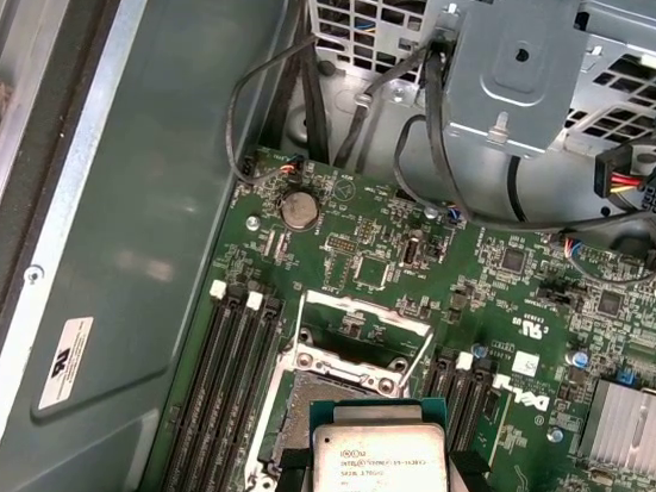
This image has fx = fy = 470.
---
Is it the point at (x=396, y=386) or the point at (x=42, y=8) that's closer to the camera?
the point at (x=396, y=386)
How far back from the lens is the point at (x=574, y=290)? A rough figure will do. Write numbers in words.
twenty-five centimetres
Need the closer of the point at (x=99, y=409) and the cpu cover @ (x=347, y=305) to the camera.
the point at (x=99, y=409)
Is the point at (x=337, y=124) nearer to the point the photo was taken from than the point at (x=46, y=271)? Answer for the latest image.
nope
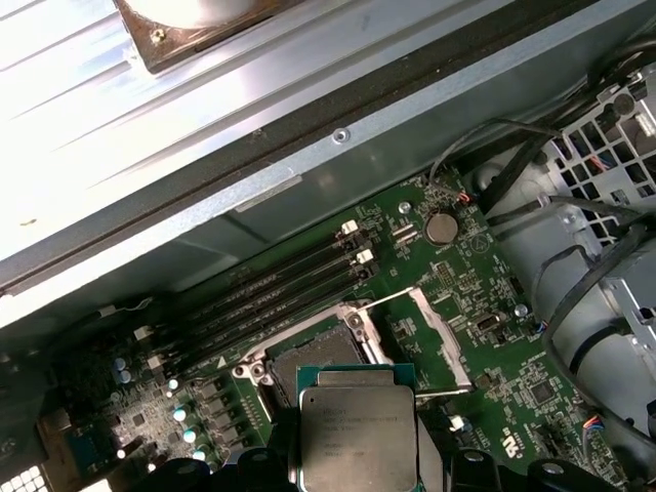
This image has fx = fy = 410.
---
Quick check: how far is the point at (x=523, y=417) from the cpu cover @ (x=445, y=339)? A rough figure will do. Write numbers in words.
seven centimetres
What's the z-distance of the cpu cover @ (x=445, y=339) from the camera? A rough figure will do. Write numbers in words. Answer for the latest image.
twenty-six centimetres
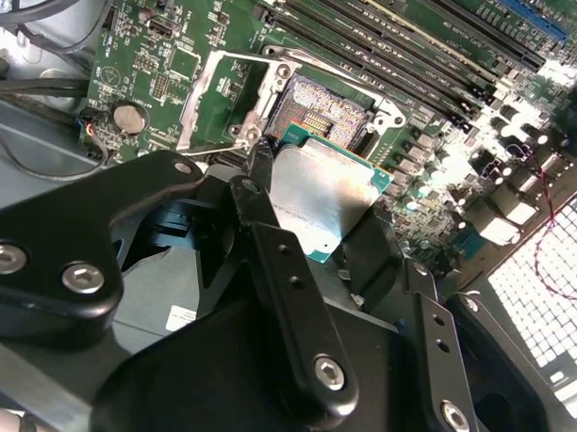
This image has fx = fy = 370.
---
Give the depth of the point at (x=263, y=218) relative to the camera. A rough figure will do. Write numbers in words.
ten centimetres
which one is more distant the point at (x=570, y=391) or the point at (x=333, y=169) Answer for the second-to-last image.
the point at (x=570, y=391)
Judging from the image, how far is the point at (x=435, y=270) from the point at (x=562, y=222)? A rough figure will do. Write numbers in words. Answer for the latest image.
ten centimetres
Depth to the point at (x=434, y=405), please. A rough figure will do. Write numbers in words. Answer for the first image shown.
fifteen centimetres
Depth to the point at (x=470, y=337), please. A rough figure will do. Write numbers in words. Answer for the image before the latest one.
twenty-six centimetres
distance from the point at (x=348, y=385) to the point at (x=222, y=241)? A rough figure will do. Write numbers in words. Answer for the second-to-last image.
ten centimetres
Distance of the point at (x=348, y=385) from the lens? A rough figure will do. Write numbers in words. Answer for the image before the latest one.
fifteen centimetres
